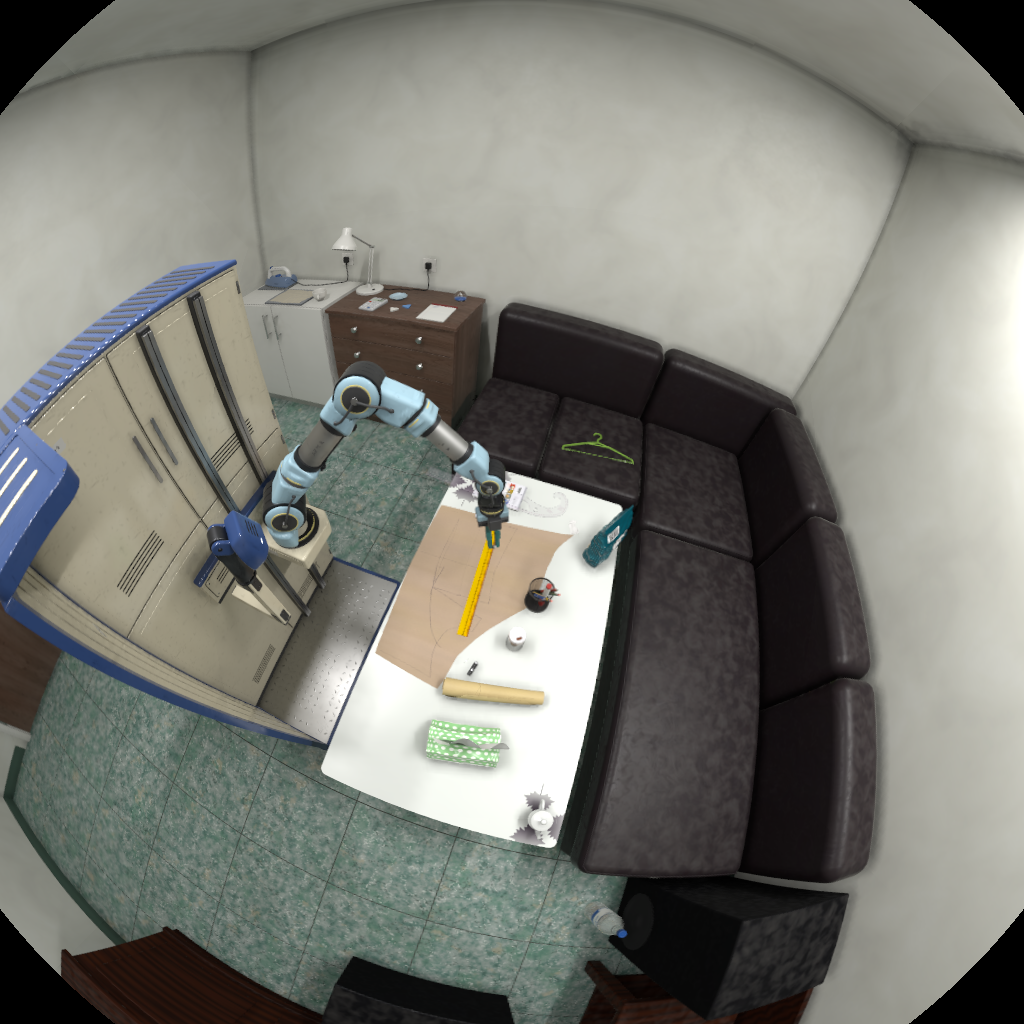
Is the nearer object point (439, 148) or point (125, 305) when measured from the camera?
point (125, 305)

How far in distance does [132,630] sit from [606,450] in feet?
6.441

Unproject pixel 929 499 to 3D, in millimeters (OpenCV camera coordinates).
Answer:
(1423, -43, 780)

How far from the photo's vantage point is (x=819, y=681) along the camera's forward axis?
0.942 meters

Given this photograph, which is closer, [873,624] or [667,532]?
[873,624]

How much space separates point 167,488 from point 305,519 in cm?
37.3

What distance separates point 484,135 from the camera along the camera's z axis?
4.146 feet

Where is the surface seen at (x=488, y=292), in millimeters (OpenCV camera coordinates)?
(-133, -1243, 1971)

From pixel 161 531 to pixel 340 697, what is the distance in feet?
3.018

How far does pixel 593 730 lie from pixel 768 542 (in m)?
1.134

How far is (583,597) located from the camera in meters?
1.290

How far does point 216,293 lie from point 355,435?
1768 millimetres

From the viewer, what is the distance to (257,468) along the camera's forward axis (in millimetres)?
920

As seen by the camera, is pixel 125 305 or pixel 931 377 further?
pixel 931 377

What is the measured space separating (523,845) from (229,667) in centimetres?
125.3

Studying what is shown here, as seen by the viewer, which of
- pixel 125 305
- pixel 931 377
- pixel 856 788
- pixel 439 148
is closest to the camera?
pixel 125 305

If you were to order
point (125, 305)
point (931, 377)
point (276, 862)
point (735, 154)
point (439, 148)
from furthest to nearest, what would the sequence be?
point (439, 148) → point (735, 154) → point (276, 862) → point (931, 377) → point (125, 305)

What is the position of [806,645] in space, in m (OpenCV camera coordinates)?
(1.042, 0.472, 1.051)

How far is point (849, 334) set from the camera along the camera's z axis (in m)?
1.312

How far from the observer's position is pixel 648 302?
5.808 ft

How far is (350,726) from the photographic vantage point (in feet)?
3.059

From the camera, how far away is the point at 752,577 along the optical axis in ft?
4.975

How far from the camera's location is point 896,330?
3.146 feet
